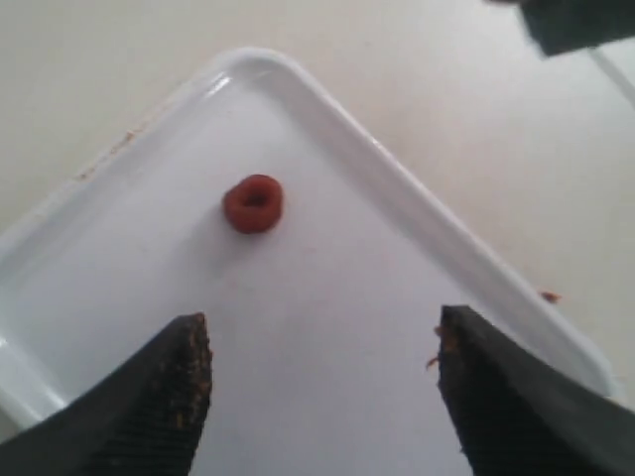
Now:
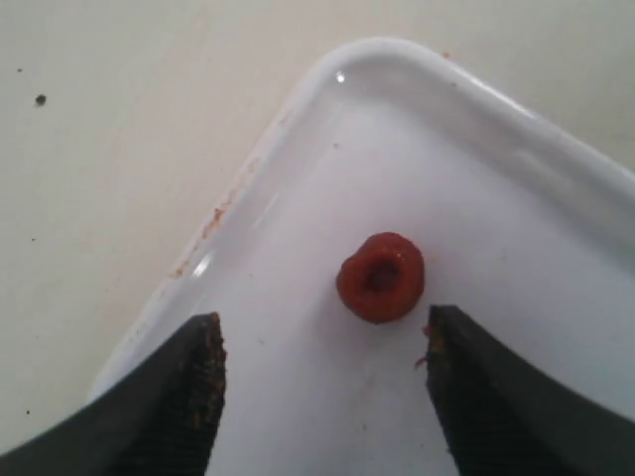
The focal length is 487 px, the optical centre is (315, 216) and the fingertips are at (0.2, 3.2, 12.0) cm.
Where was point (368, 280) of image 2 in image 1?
[247, 199]
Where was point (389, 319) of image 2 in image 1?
[258, 230]
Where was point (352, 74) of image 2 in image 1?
[249, 68]
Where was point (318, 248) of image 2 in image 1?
[205, 181]
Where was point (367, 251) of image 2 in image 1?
[249, 181]
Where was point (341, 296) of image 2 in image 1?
[225, 208]
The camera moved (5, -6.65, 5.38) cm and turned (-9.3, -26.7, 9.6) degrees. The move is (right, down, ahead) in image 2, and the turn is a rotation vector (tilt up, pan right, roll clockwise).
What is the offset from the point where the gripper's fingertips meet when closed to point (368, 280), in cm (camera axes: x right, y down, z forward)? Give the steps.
Same point in image 1: (247, 199)
Lens distortion: small
Without the rotation = (247, 199) rotated by (9.3, 26.7, -9.6) degrees = (471, 107)
Disparity in y = 107 - 280 = -173 px
Pixels from centre = 107 - 216 = -109 px
Depth = (focal length * move down - pixels from centre * move ahead) / disparity = (487 * (-6.65) - (-109) * 5.38) / (-173) = (-3238.55 - (-586.42)) / (-173) = -2652.13 / (-173) = 15.3 cm
Right of the camera = (x - centre x) * depth / focal length = (368 - 315) * 15.3 / 487 = 1.7 cm
Down from the camera = (y - centre y) * depth / focal length = (280 - 216) * 15.3 / 487 = 2.0 cm
Offset = (right, down, depth) - fingertips = (1.7, 2.0, 15.3) - (0.2, 3.2, 12.0) = (1.5, -1.2, 3.3) cm
Between the fingers? no
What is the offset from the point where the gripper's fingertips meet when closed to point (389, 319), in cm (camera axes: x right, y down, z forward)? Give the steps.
Same point in image 1: (258, 230)
Lens distortion: small
Without the rotation = (258, 230) rotated by (9.3, 26.7, -9.6) degrees = (489, 138)
Disparity in y = 138 - 319 = -181 px
Pixels from centre = 138 - 216 = -78 px
Depth = (focal length * move down - pixels from centre * move ahead) / disparity = (487 * (-6.65) - (-78) * 5.38) / (-181) = (-3238.55 - (-419.64)) / (-181) = -2818.91 / (-181) = 15.6 cm
Right of the camera = (x - centre x) * depth / focal length = (389 - 315) * 15.6 / 487 = 2.4 cm
Down from the camera = (y - centre y) * depth / focal length = (319 - 216) * 15.6 / 487 = 3.3 cm
Offset = (right, down, depth) - fingertips = (2.4, 3.3, 15.6) - (0.2, 3.2, 12.0) = (2.2, 0.1, 3.6) cm
Between the fingers? no
